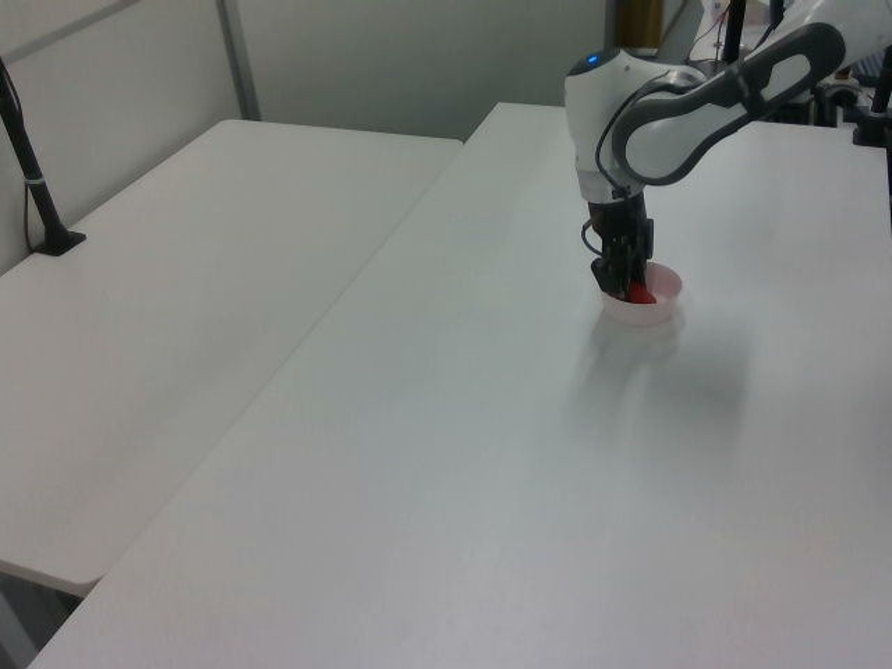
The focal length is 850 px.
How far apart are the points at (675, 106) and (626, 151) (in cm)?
7.1
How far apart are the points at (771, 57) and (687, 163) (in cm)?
13.8
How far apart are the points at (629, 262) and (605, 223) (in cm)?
7.4
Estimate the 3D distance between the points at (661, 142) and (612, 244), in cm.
22.5
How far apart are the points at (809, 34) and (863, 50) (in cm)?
6.6
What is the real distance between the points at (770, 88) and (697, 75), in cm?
14.5
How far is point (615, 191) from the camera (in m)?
1.09
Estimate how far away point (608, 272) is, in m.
1.14
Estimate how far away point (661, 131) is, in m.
0.94
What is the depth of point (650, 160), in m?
0.95
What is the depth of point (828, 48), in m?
0.86
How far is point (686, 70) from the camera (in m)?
1.02
